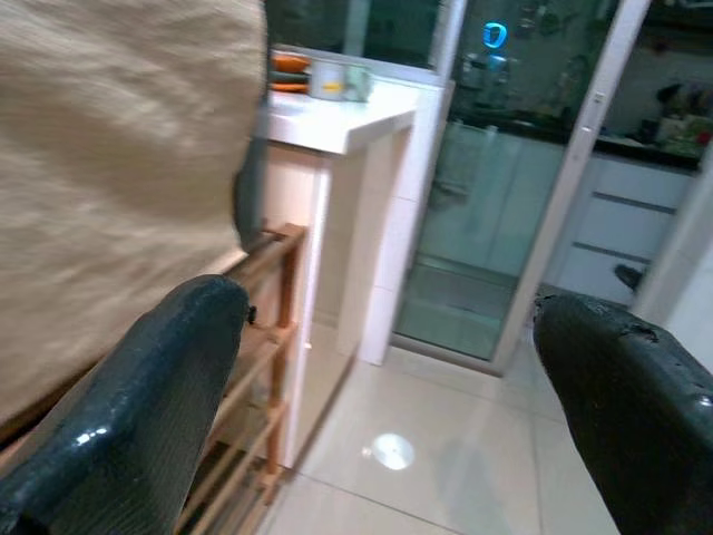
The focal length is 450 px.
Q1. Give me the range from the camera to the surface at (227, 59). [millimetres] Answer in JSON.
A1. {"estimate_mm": 379}

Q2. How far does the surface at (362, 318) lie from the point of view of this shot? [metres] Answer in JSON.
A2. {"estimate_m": 1.227}

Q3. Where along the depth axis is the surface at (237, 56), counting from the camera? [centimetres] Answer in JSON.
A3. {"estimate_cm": 39.0}

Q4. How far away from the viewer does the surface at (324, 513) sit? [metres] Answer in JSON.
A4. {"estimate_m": 0.914}

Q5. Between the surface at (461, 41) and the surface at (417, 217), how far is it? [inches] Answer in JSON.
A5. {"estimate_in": 17.0}

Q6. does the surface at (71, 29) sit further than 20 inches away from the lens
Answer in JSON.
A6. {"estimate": false}

